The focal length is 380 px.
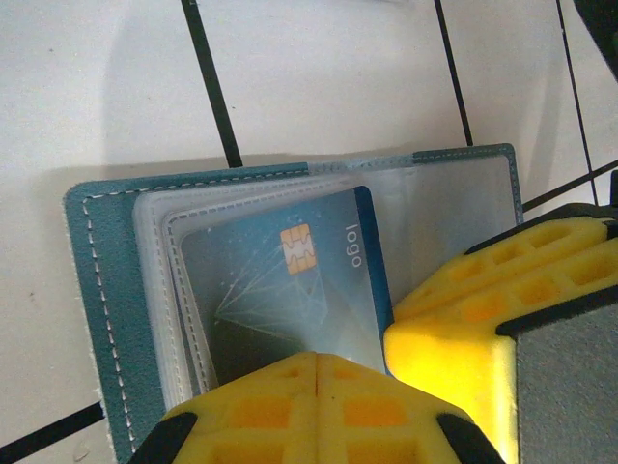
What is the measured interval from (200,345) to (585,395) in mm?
80

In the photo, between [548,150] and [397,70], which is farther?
[548,150]

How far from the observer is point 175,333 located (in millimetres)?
79

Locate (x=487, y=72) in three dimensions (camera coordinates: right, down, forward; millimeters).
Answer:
(76, -69, 160)

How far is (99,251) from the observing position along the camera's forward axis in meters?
0.08

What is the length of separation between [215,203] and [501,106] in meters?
0.14

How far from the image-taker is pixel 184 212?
3.18 inches

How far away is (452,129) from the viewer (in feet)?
0.48

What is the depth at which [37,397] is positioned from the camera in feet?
0.25

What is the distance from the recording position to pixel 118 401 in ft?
0.26

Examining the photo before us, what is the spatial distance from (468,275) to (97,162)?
0.341 ft

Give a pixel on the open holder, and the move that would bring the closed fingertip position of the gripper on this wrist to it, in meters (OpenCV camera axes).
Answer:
(106, 290), offset (-0.042, -0.023, -0.017)

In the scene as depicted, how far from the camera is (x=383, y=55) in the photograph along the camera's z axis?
0.423 ft

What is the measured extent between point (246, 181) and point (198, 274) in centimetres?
2.5

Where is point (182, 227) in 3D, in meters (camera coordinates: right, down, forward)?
(-0.026, -0.001, 0.080)

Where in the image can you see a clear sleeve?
(154,290)

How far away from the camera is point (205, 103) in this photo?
96mm

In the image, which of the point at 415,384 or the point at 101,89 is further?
the point at 415,384

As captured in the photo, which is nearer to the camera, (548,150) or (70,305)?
(70,305)
